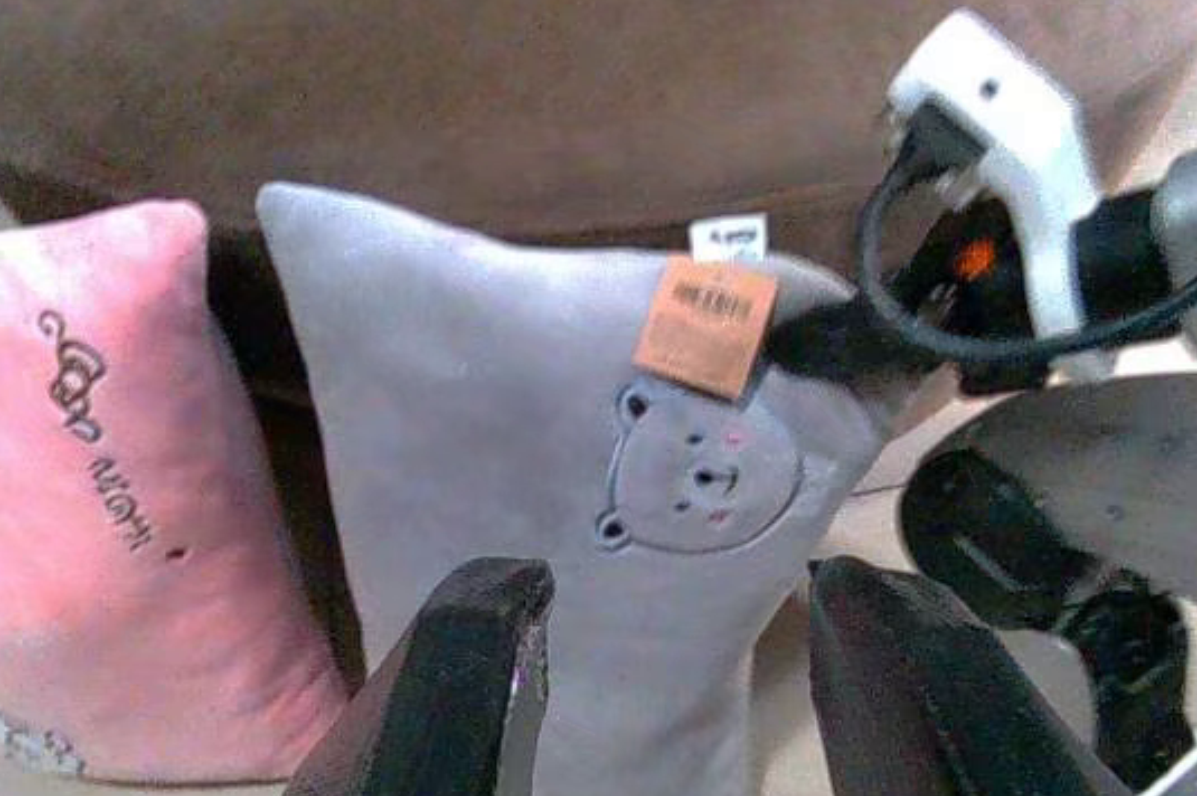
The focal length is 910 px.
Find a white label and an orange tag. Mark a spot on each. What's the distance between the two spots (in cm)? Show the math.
White label: pixel (726, 238), depth: about 34.8 cm
Orange tag: pixel (701, 336), depth: about 33.8 cm
Offset in the image plane: about 4.1 cm
Depth offset = 34.8 - 33.8 = 1.0 cm
Distance = sqrt(offset in the image plane^2 + depth offset^2) = sqrt(4.1^2 + 1.0^2) = 4.2 cm
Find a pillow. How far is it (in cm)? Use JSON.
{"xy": [86, 555], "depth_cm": 43.6}
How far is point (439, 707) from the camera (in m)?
0.067
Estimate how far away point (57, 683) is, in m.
0.492
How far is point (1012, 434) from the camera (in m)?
0.381
